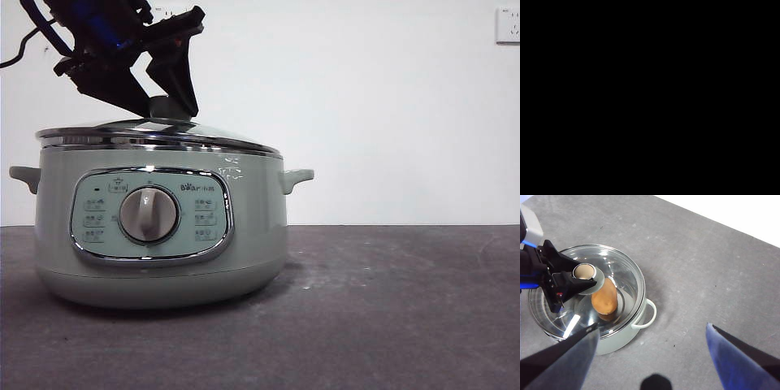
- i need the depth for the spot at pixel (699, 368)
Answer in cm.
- 46.4 centimetres
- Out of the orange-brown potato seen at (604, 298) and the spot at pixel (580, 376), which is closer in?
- The spot at pixel (580, 376)
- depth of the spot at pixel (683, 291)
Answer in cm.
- 57.0 centimetres
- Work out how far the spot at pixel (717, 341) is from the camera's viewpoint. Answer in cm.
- 11.1 centimetres
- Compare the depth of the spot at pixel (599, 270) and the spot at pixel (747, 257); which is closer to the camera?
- The spot at pixel (599, 270)
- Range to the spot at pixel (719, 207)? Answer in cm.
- 68.8 centimetres
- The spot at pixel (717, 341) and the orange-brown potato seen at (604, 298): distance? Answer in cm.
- 35.1 centimetres
